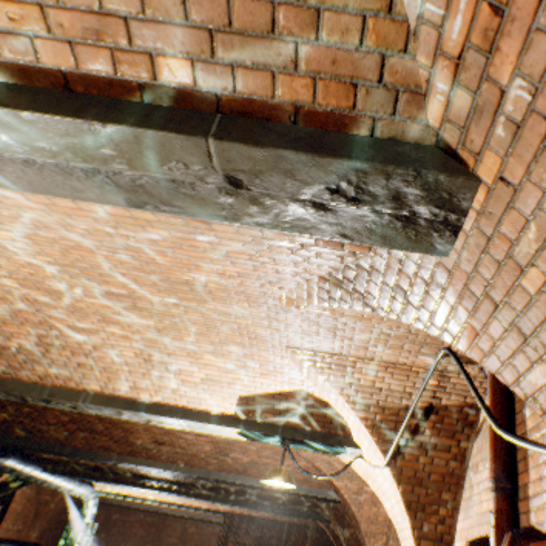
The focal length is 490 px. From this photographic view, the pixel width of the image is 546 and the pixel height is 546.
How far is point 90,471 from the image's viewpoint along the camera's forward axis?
15847 millimetres

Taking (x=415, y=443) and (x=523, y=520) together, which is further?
(x=415, y=443)

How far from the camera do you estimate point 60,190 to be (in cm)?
252

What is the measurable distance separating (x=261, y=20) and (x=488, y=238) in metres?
1.21

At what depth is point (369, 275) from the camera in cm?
299

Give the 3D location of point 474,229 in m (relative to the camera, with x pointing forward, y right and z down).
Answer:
(1.97, 0.85, -0.19)

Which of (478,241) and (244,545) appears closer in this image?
(478,241)

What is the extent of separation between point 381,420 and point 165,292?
8.68ft

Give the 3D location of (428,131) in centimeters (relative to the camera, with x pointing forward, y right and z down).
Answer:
(183, 61, -55)

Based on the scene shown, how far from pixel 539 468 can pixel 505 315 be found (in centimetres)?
191

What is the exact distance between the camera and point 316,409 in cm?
589

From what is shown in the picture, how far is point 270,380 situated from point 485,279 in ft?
12.5

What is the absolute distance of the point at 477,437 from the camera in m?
4.91

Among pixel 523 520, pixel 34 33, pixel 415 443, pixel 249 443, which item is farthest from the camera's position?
pixel 249 443

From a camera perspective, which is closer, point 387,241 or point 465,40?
point 465,40

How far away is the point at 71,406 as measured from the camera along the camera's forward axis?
6.99 meters

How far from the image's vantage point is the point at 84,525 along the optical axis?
1991cm

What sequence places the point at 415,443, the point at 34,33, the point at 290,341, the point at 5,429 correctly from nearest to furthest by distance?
the point at 34,33, the point at 290,341, the point at 415,443, the point at 5,429

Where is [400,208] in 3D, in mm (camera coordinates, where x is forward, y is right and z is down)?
(2029, 548, -275)

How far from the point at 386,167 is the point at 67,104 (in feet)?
4.27

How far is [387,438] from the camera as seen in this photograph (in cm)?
535

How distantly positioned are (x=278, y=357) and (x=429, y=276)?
115 inches

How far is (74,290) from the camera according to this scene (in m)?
4.87
